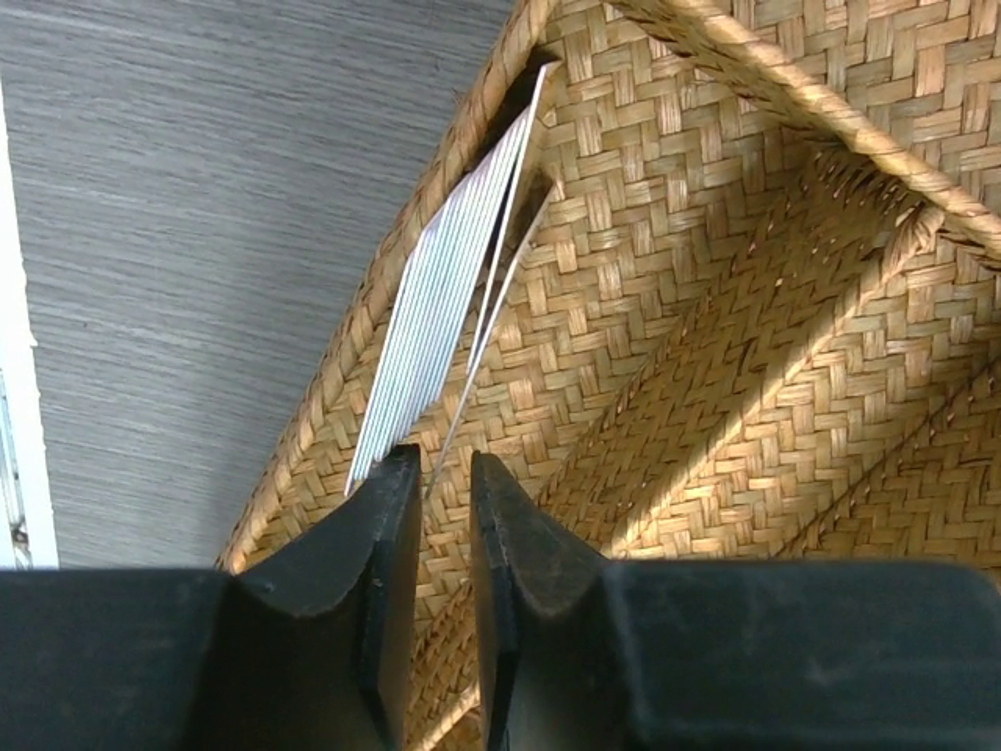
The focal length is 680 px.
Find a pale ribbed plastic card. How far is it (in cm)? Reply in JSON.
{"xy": [440, 305], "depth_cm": 11.7}
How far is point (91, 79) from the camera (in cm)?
18.9
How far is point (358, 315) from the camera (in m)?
0.149
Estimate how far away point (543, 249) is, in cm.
19.9
